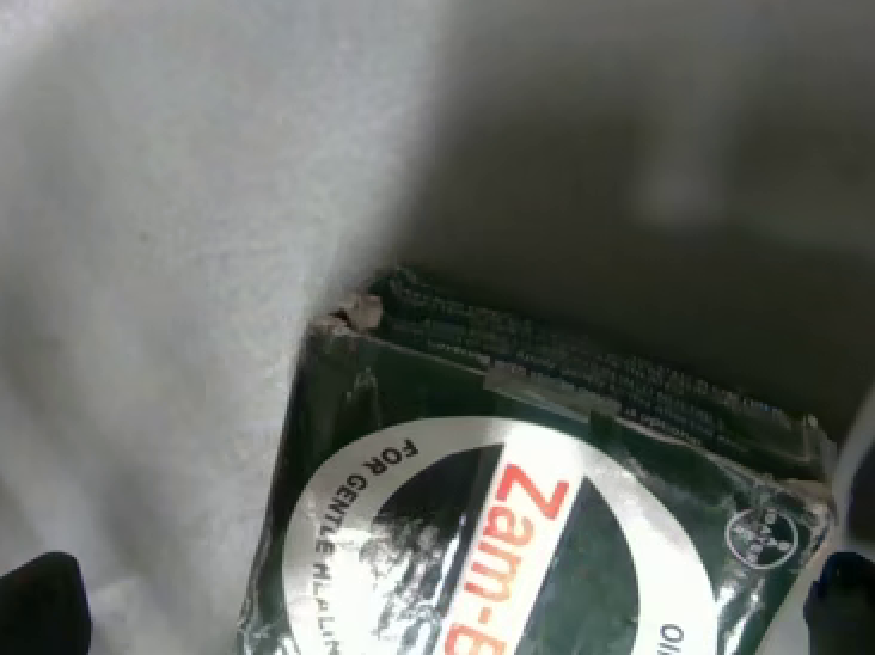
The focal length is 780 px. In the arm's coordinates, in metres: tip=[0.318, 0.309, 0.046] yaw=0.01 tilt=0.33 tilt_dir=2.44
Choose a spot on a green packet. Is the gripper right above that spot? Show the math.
Green packet: at (534, 553)
Where the gripper would land: (434, 601)
Error right in the image ≈ 0.011 m
Error up in the image ≈ 0.008 m
Image right, in the arm's axes = (cos(yaw), sin(yaw)) = (cos(0.01), sin(0.01)) = (1.000, 0.010)
Image up, in the arm's axes = (-sin(yaw), cos(yaw)) = (-0.010, 1.000)
Move = error right × image right + error up × image up = 0.011 × (1.000, 0.010) + 0.008 × (-0.010, 1.000) = (0.011, 0.008) m
Target = tip + move = (0.318, 0.309) + (0.011, 0.008) = (0.329, 0.317) m
Distance to move = √(0.011² + 0.008²) = 0.014 m
Lined up (within 0.02 m)? 0.014 < 0.02, so yes
